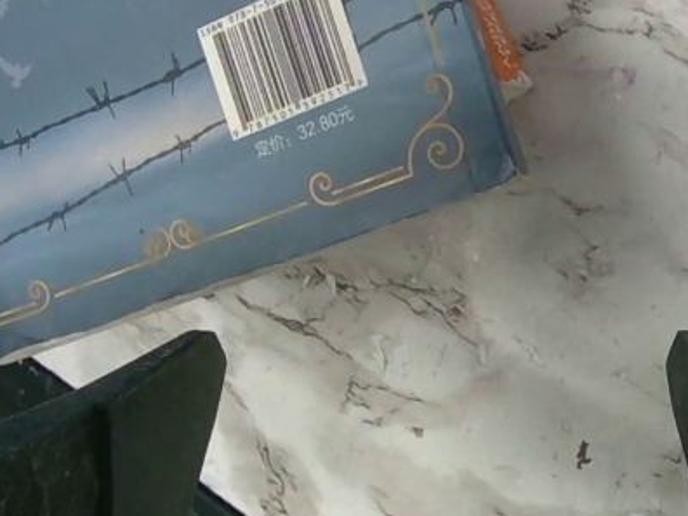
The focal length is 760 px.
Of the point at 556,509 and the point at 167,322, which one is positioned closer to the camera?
the point at 556,509

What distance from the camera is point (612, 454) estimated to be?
204 mm

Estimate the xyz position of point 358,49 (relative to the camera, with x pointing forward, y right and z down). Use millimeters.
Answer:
(140, 3, -38)

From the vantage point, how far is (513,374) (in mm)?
217

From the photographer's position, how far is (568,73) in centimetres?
19.4

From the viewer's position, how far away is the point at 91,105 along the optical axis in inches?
6.51

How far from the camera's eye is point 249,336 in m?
0.270

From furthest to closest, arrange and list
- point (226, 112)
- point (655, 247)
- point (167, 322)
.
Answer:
1. point (167, 322)
2. point (655, 247)
3. point (226, 112)

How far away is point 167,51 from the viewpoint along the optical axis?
0.157 metres

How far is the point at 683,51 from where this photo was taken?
17.7 cm

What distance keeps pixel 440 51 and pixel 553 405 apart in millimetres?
120

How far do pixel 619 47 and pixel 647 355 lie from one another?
0.271 ft

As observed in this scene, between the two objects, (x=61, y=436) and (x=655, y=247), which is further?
(x=655, y=247)

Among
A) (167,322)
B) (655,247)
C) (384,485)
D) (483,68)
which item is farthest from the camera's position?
(167,322)

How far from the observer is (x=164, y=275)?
163 mm

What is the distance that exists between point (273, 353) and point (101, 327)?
0.328 feet

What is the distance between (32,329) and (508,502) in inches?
5.50

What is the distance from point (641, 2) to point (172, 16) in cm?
11.3

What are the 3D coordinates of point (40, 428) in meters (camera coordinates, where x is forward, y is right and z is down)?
(0.101, -0.037, 0.021)

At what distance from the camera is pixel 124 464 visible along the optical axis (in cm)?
11.2

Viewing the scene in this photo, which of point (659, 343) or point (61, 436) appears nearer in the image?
point (61, 436)

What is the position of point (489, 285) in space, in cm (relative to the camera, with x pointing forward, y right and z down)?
(21.7, 4.3, 0.8)

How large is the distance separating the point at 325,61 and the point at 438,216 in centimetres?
8.9
